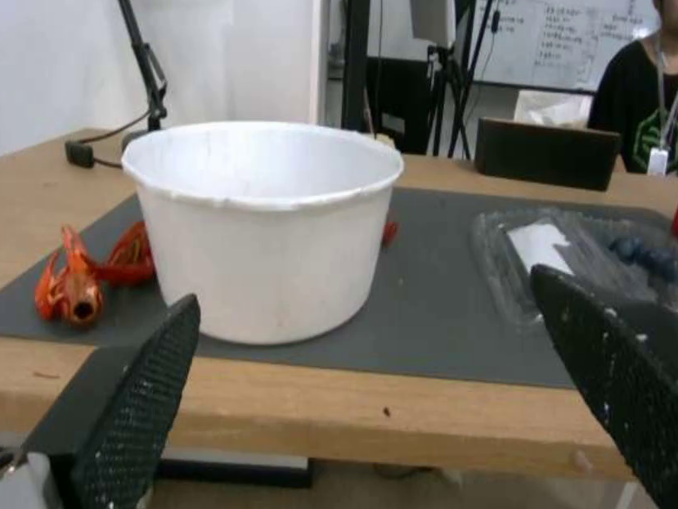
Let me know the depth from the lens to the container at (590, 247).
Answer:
The container at (590, 247) sits about 15.9 inches away.
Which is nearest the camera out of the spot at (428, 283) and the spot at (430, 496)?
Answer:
The spot at (428, 283) is nearer the lens.
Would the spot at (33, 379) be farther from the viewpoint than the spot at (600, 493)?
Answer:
no
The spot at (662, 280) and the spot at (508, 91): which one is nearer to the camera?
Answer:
The spot at (662, 280) is closer to the camera.
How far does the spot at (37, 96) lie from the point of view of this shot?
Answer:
Around 32.3 inches.
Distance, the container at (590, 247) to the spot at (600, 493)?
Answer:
42.9 inches
